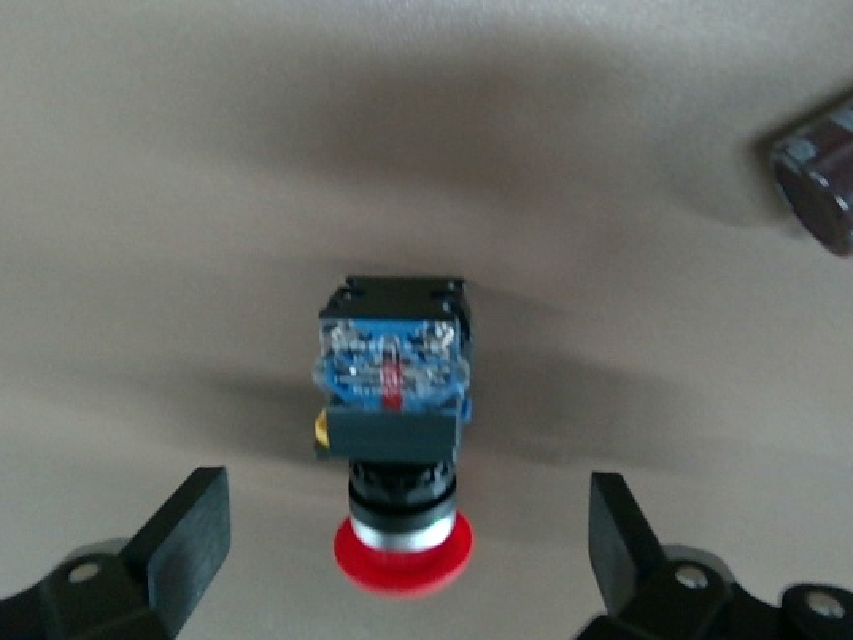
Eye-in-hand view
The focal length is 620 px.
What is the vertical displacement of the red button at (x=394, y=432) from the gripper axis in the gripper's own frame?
up by 2.0cm
